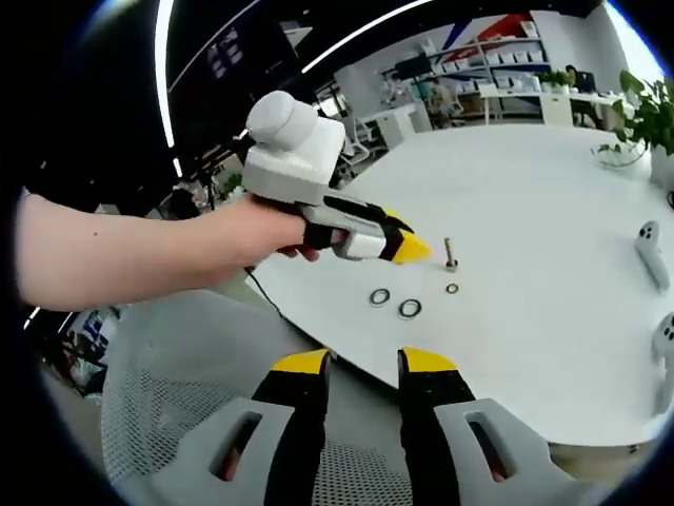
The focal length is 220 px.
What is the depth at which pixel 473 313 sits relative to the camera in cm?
25.7

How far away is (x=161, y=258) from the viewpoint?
109 millimetres

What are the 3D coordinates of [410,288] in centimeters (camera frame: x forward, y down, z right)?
(34.3, 5.6, 9.0)

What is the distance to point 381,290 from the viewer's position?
0.365 m

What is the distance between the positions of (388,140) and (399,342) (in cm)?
355.7

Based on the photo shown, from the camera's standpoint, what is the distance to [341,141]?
5.76 inches

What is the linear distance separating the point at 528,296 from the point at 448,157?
2.041 feet

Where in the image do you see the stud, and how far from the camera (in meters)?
(450, 253), 0.311 meters

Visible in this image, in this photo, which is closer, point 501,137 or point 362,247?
point 362,247

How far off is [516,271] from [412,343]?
0.188m

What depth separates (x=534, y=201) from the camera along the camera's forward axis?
1.125 ft

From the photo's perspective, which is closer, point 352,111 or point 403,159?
point 403,159

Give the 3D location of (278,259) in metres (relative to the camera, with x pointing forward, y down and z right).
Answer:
(0.628, 0.020, -0.219)

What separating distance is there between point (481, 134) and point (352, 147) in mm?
1891

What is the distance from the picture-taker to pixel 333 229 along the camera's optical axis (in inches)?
6.71

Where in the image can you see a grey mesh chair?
(158, 411)

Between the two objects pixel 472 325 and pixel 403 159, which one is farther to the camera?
pixel 403 159

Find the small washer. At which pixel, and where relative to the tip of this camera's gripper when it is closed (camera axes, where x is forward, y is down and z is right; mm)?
[452,288], offset (177, -3, 135)

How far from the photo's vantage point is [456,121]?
3.509 m

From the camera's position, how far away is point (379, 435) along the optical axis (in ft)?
0.608
